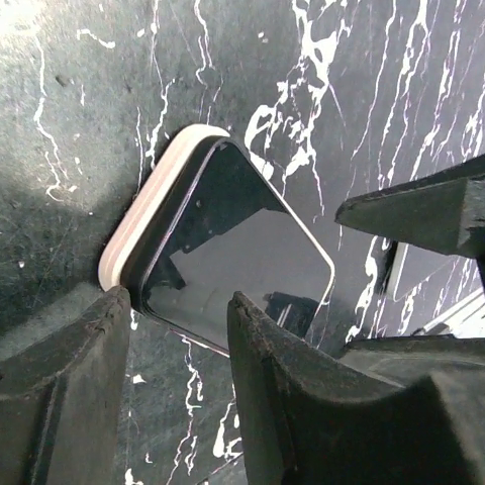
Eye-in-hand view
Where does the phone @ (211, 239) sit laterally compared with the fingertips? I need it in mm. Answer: Right 13 millimetres
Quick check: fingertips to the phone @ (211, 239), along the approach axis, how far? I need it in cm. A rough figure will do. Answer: 3 centimetres
